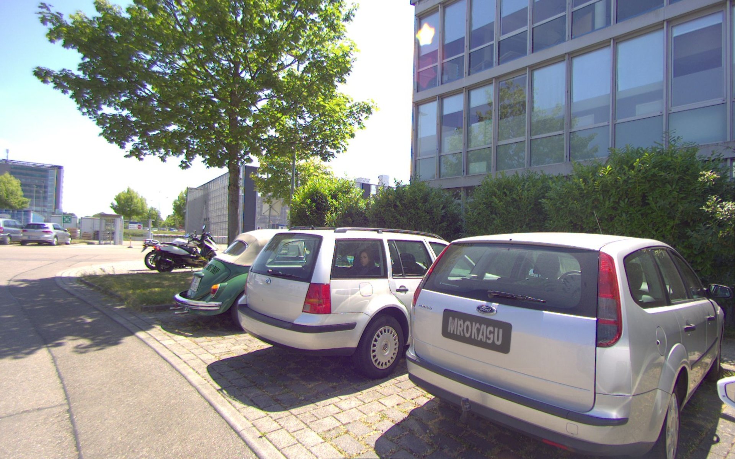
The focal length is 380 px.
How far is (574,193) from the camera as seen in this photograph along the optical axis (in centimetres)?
740

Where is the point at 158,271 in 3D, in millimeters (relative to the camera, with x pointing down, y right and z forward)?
(1052, -5843, 10414)

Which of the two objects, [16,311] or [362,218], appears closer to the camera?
[16,311]

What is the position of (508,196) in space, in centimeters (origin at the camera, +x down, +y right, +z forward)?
(-86, 339, 923)

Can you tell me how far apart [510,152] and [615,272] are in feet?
37.4

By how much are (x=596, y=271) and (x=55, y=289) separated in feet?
32.9

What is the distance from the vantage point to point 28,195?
221 ft

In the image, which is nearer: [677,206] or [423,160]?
[677,206]

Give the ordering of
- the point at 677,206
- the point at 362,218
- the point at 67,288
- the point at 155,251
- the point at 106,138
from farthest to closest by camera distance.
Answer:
the point at 362,218
the point at 155,251
the point at 106,138
the point at 67,288
the point at 677,206

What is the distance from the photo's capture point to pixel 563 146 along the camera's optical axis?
1151 cm

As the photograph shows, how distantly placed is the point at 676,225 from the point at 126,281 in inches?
430

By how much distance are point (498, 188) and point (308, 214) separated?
6908 mm

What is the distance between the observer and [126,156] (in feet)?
34.3

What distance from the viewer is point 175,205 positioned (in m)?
79.4

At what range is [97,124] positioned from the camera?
9.50 meters

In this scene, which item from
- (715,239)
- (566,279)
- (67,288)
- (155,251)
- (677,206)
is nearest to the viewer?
(566,279)

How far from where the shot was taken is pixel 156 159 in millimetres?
10376

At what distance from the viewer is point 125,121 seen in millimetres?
9194

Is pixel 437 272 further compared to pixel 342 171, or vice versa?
pixel 342 171

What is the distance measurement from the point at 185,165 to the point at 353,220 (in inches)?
216

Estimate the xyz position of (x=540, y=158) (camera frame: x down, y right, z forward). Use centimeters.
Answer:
(-228, 547, 1213)

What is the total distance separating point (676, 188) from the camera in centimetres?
643

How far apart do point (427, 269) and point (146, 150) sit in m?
11.1
